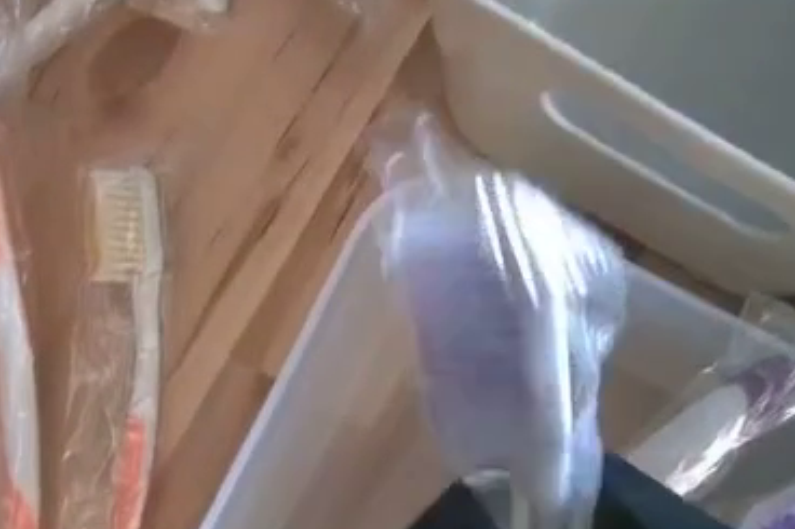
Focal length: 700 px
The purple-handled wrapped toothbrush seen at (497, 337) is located 24 millimeters from the end effector's fingertips.
